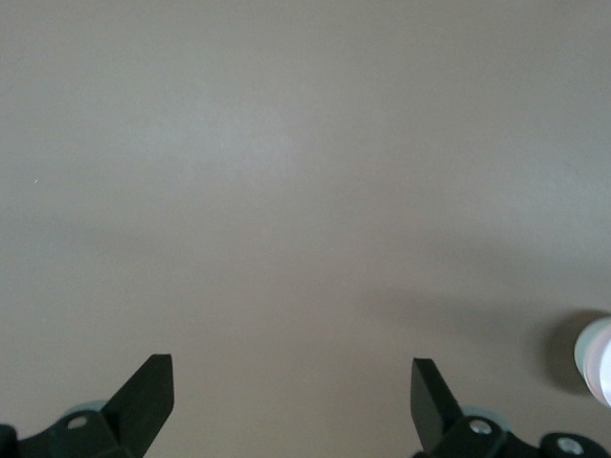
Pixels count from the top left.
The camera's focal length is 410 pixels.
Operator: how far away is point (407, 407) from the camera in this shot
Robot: 55.9 cm
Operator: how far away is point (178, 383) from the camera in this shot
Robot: 60.3 cm
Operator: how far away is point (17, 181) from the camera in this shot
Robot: 60.8 cm
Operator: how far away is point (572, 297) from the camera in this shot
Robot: 52.4 cm
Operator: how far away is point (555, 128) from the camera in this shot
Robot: 51.1 cm
